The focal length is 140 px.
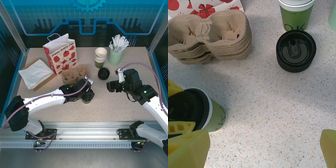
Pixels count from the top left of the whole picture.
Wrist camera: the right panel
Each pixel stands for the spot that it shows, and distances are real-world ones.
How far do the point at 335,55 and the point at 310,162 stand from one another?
0.262 metres

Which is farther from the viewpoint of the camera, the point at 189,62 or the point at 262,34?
the point at 262,34

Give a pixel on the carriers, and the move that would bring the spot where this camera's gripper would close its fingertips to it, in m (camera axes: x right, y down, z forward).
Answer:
(207,36), offset (-0.111, -0.146, 0.237)

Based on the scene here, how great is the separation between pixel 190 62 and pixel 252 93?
0.613 ft

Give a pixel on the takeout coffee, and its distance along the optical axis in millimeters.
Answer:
(214, 117), 267 millimeters

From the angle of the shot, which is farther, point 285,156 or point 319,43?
point 319,43

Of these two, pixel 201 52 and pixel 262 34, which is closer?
pixel 201 52

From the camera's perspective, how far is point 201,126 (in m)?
0.228

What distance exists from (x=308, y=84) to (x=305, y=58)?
0.212 feet

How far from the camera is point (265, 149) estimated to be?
0.297 meters

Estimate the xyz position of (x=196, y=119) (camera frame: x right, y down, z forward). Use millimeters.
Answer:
(-88, 57, 224)

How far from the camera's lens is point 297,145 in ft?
0.932

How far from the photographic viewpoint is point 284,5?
29.8 centimetres

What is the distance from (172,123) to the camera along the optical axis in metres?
0.190

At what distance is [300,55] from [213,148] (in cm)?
29.9

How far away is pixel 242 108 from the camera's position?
34.5 centimetres

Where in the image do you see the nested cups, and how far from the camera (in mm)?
(296, 14), 305 mm

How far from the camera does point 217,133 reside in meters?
0.337

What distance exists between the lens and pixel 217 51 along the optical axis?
325 mm

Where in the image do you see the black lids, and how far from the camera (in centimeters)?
(296,50), 31.9 centimeters

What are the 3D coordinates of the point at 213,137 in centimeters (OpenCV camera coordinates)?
(-9.3, 13.0, 33.6)
